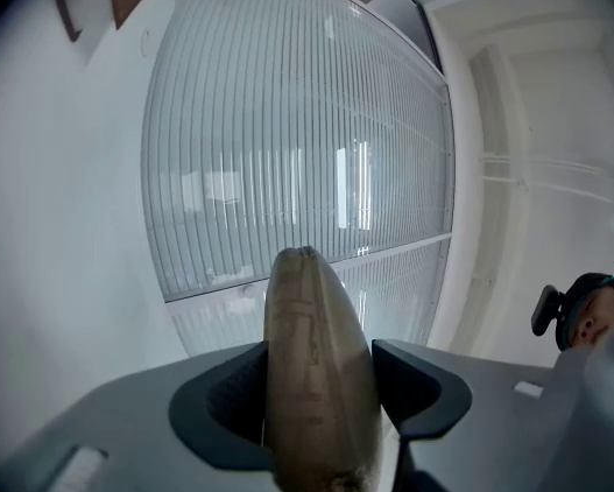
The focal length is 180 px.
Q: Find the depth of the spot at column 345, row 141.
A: The depth is 49.8cm.
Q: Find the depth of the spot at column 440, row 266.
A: The depth is 103.9cm.
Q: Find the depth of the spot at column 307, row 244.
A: The depth is 49.8cm.
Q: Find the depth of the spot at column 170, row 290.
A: The depth is 34.2cm.
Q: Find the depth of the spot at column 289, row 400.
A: The depth is 6.3cm.
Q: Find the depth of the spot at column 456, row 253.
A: The depth is 106.8cm.
